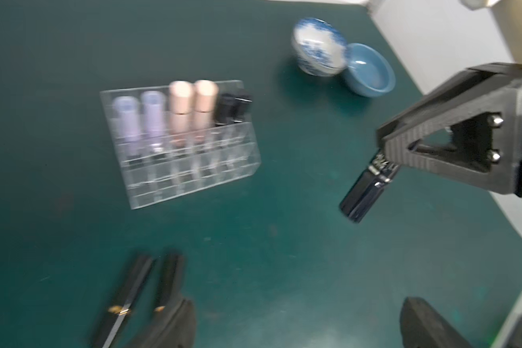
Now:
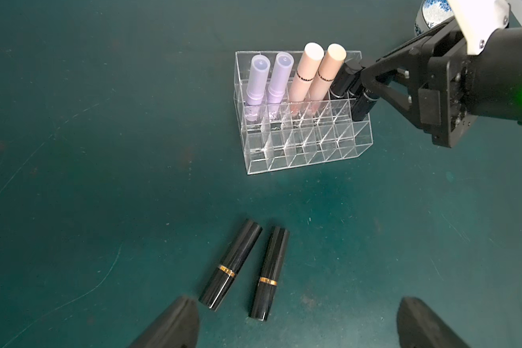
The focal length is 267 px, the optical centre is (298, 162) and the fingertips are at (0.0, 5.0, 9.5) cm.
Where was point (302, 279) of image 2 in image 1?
[203, 297]
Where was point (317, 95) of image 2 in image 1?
[199, 124]
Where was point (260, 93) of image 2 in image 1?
[135, 130]
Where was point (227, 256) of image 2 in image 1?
[119, 295]
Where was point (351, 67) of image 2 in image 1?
[234, 96]
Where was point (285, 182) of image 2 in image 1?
[176, 210]
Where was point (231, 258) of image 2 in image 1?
[125, 295]
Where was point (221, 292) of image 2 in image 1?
[113, 332]
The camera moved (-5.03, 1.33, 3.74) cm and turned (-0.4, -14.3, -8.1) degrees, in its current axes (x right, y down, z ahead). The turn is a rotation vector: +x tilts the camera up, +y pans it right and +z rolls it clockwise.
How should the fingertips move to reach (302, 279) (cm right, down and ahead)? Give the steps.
Same point in image 1: (203, 297)
Lens distortion: small
With the camera's turn undone = (203, 297) rotated by (0.4, 14.3, 8.1) degrees = (257, 277)
Shift in x = 257 - 302 = -45 px
Pixels from centre = 257 - 298 = -41 px
Depth = (focal length · move right - pixels from centre · move ahead) / shift = (267 · (-5.03) - (-41) · 3.74) / (-45) = (-1343.01 - (-153.34)) / (-45) = -1189.67 / (-45) = 26.4 cm
Right of the camera ≈ 0.4 cm
Down from the camera ≈ 10.8 cm
Offset = (right, down, depth) - fingertips = (0.4, 10.8, 26.4) - (0.0, 5.0, 9.5) = (0.4, 5.8, 16.9) cm
Between the fingers? no
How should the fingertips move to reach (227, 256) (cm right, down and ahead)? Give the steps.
Same point in image 1: (119, 295)
Lens distortion: small
With the camera's turn undone = (119, 295) rotated by (0.4, 14.3, 8.1) degrees = (190, 257)
Shift in x = 190 - 227 = -37 px
Pixels from centre = 190 - 298 = -108 px
Depth = (focal length · move right - pixels from centre · move ahead) / shift = (267 · (-5.03) - (-108) · 3.74) / (-37) = (-1343.01 - (-403.92)) / (-37) = -939.09 / (-37) = 25.4 cm
Right of the camera ≈ -6.7 cm
Down from the camera ≈ 8.4 cm
Offset = (right, down, depth) - fingertips = (-6.7, 8.4, 25.4) - (0.0, 5.0, 9.5) = (-6.7, 3.4, 15.9) cm
Between the fingers? no
